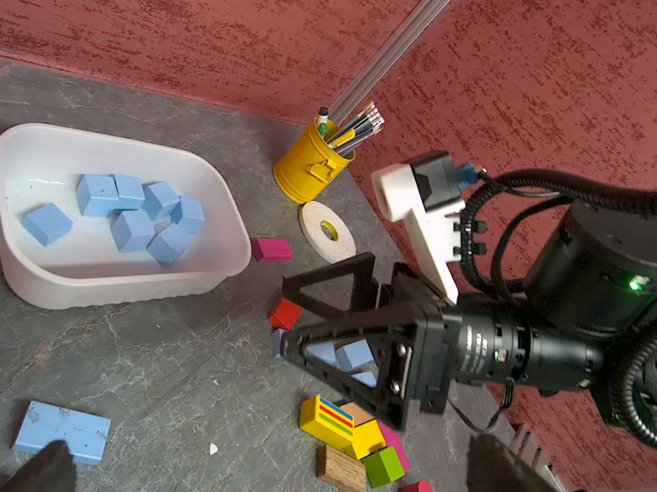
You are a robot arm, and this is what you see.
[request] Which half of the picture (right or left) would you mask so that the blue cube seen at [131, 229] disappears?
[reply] Left.
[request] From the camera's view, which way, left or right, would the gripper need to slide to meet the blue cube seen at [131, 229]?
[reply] Left.
